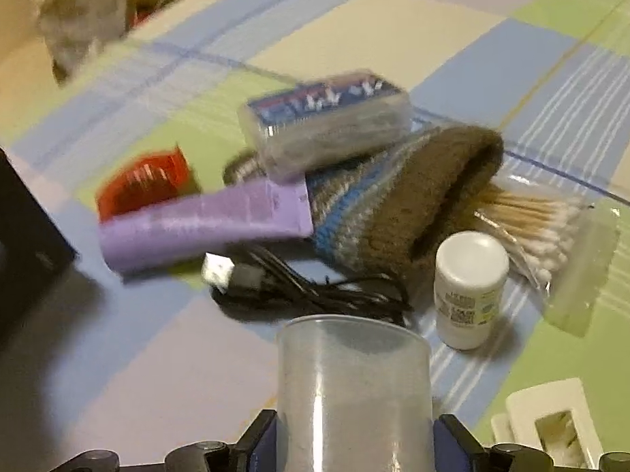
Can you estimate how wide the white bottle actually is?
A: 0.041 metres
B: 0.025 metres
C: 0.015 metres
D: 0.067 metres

B: 0.025 metres

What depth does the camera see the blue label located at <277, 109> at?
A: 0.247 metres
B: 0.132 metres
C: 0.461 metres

A: 0.247 metres

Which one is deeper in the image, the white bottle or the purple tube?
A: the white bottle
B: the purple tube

B: the purple tube

